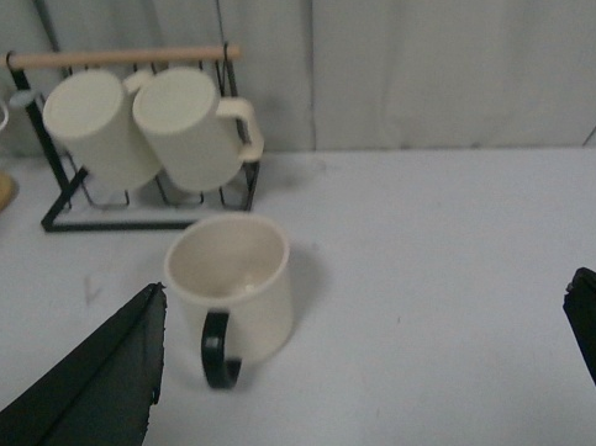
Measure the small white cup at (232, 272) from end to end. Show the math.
Real size ≈ 12.0 cm
Opposite edges: (210, 218), (266, 356)
Size in the image = √((266 − 210)² + (356 − 218)²) = 149 px
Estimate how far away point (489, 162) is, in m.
0.60
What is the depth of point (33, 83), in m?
0.54
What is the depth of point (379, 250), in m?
0.49
